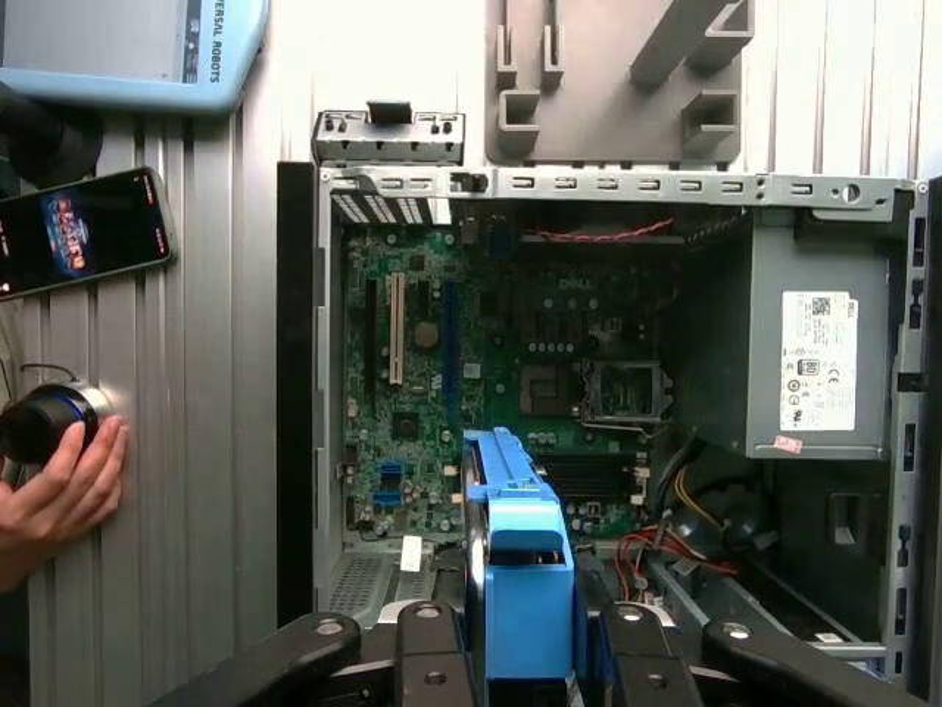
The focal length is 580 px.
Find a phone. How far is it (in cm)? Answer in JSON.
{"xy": [81, 227], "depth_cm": 45.7}
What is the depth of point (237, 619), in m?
0.481
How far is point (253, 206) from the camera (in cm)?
46.8
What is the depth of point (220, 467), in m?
0.477
